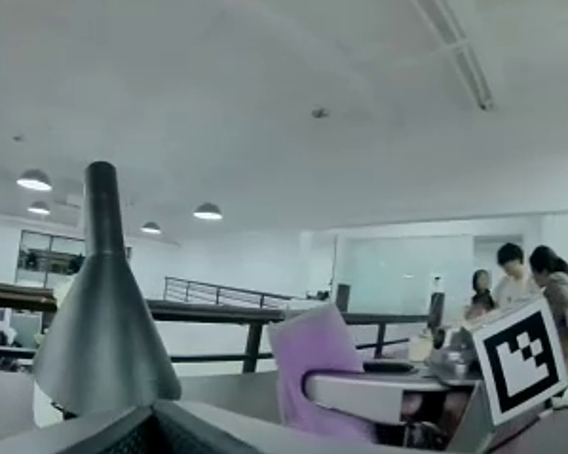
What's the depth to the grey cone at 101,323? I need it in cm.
19.3 centimetres.
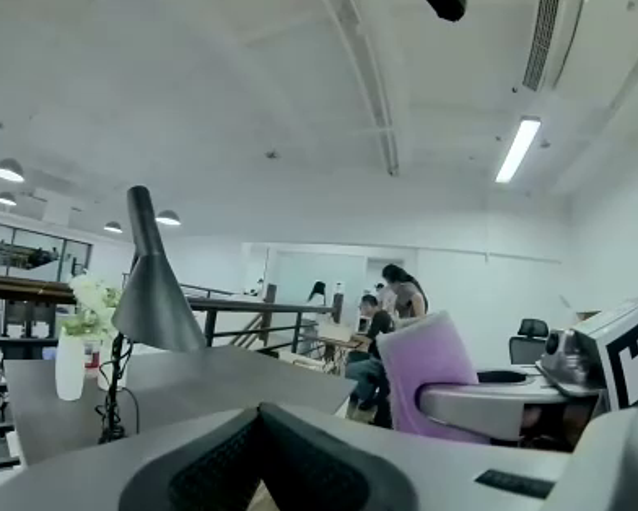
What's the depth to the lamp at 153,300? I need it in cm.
27.8 centimetres.
